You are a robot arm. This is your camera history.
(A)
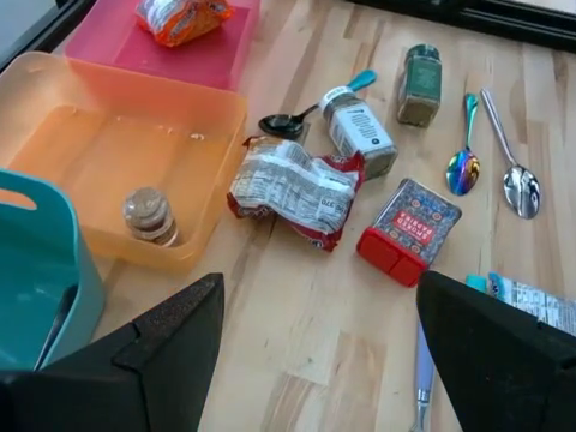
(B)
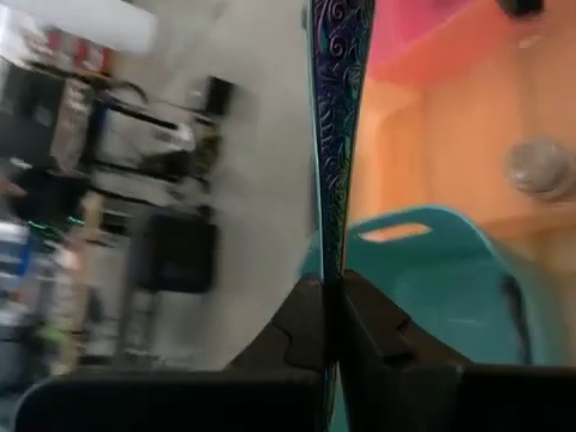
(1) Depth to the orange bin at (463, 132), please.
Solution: 375 millimeters
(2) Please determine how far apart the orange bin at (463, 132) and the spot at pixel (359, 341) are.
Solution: 358 millimeters
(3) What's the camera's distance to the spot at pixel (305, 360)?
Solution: 60 millimeters
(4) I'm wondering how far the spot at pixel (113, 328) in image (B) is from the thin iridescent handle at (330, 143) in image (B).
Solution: 3433 millimeters
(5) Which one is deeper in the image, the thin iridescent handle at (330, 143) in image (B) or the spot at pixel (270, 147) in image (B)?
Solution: The spot at pixel (270, 147) in image (B)
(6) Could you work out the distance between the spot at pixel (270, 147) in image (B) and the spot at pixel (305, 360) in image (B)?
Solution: 2544 millimeters
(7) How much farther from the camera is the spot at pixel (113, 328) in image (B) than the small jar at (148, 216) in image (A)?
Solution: 2751 millimeters
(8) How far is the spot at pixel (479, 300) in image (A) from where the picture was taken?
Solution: 85 millimeters
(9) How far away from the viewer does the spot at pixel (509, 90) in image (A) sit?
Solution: 539 millimeters
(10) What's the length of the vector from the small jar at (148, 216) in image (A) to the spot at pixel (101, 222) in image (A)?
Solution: 84 millimeters
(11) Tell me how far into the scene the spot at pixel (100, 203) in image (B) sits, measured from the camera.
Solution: 2877 millimeters
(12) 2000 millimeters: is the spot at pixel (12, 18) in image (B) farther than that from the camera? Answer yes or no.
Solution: Yes
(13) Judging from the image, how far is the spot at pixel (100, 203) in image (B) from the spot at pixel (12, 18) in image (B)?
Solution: 2479 millimeters
